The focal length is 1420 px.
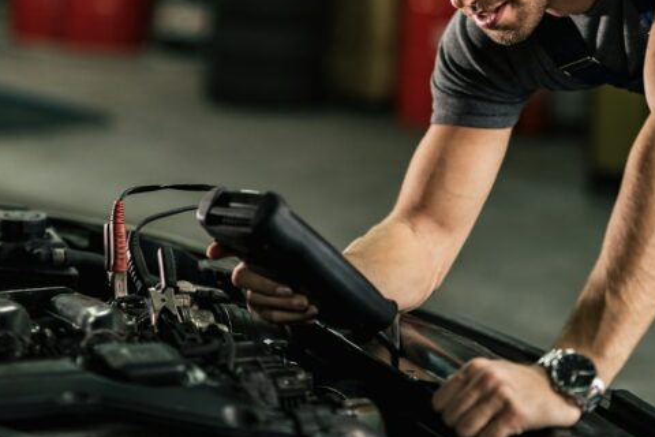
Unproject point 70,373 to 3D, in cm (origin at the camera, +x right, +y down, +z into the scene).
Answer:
(-25, 15, 139)

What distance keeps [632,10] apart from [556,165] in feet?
14.1

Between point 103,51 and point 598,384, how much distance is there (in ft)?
25.7

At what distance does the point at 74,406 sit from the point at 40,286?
600 mm

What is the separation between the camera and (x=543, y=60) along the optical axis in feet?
6.56

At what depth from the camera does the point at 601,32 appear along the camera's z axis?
1.91m

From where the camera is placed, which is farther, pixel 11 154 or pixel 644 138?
pixel 11 154

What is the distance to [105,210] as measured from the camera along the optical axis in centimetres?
516

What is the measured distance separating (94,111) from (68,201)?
5.94 feet

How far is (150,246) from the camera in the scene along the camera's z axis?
200 cm

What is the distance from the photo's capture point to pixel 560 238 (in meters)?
4.95

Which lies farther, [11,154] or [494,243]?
[11,154]

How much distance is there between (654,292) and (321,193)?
152 inches

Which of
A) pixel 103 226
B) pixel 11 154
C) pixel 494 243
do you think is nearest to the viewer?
pixel 103 226

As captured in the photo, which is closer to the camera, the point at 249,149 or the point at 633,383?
the point at 633,383

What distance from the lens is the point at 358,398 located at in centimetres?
165

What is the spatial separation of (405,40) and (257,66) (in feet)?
2.79

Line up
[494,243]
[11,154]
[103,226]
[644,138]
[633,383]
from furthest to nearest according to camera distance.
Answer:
[11,154], [494,243], [633,383], [103,226], [644,138]

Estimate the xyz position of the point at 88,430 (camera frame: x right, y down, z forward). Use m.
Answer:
(-0.23, 0.20, 1.35)

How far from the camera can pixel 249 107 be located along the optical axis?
7.19 m

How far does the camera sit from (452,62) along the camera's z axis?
2.05m

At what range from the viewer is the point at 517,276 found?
4.50 m

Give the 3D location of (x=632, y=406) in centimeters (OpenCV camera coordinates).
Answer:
(34, 21, 163)
